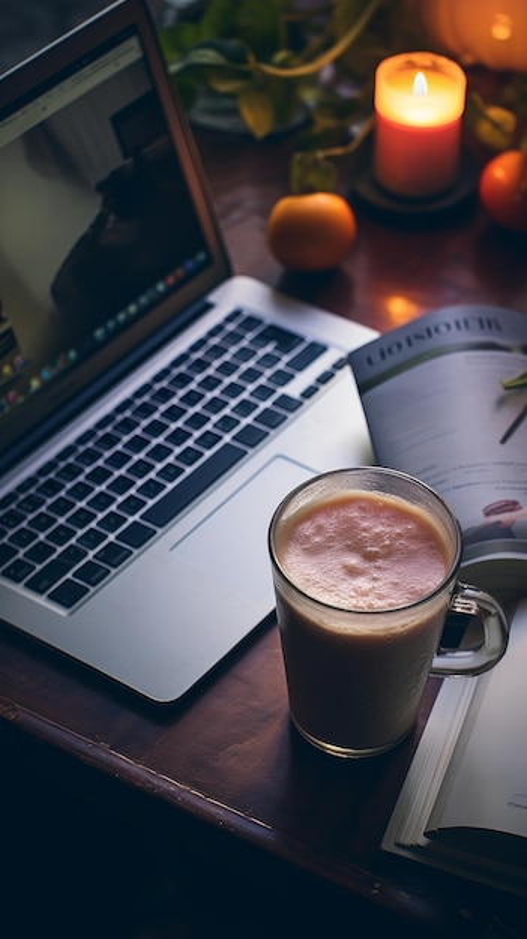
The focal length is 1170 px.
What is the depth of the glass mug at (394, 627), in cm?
69.9
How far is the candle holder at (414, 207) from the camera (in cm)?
119.2
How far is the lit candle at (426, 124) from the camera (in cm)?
114.7
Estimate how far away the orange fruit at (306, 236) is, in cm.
110.4
